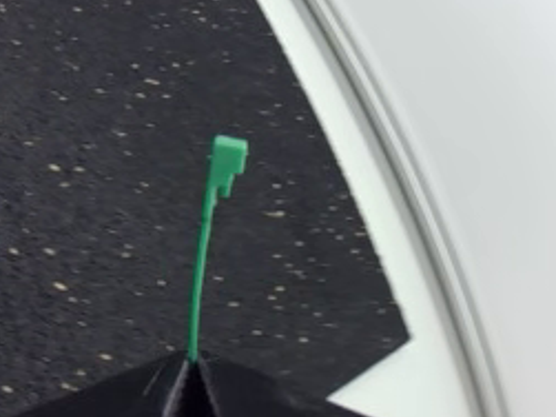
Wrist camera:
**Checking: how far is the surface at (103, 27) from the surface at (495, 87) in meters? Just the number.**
0.424

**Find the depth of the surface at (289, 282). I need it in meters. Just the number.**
0.447

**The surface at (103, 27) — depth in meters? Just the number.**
0.426

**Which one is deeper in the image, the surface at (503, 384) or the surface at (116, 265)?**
surface at (503, 384)

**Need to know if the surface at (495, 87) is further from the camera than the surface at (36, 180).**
yes

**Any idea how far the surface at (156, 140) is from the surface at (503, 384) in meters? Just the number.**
0.515

